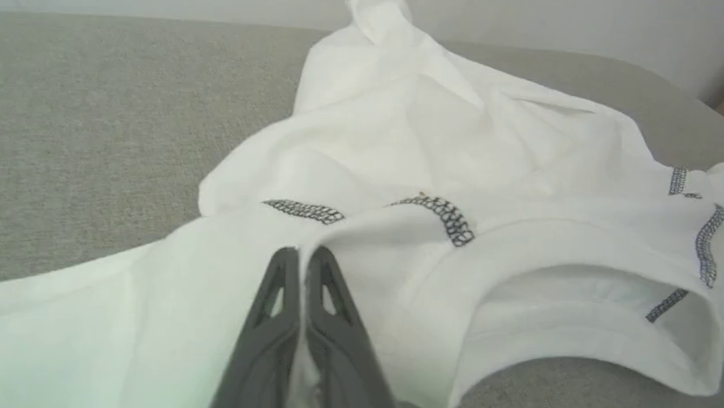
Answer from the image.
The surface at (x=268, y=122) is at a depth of 23.8 cm.
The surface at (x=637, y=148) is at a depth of 32.7 cm.
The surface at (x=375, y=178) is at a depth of 19.0 cm.
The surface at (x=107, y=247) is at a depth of 15.5 cm.
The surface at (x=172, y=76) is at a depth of 25.3 cm.
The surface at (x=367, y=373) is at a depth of 6.5 cm.
